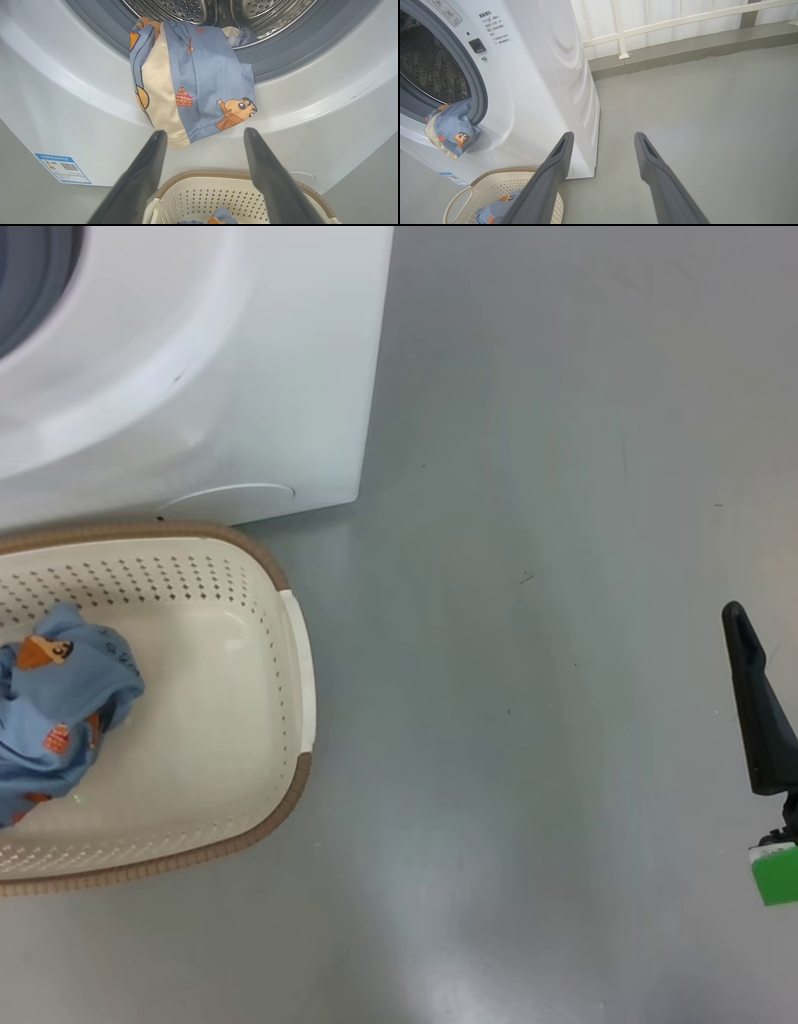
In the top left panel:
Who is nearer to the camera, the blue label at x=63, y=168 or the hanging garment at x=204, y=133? the hanging garment
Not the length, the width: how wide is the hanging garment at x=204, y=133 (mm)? 130 millimetres
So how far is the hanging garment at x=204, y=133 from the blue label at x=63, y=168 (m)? 0.304 metres
